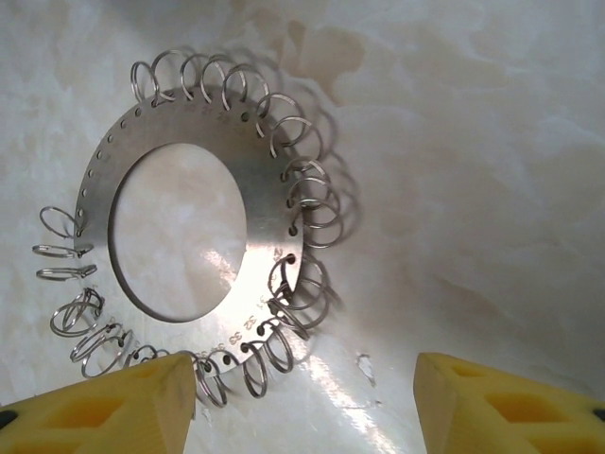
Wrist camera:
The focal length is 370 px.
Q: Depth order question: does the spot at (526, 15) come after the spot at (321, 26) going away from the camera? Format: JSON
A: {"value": false}
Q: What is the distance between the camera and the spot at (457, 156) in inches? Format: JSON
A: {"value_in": 5.3}
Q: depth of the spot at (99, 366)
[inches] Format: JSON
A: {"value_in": 7.8}
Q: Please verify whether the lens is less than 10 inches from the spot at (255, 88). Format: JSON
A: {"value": true}
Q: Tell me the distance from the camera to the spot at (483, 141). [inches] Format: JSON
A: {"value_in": 5.2}
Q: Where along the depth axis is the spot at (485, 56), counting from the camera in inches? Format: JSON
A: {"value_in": 5.2}
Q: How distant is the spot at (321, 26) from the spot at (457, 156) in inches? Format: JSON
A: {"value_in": 3.1}
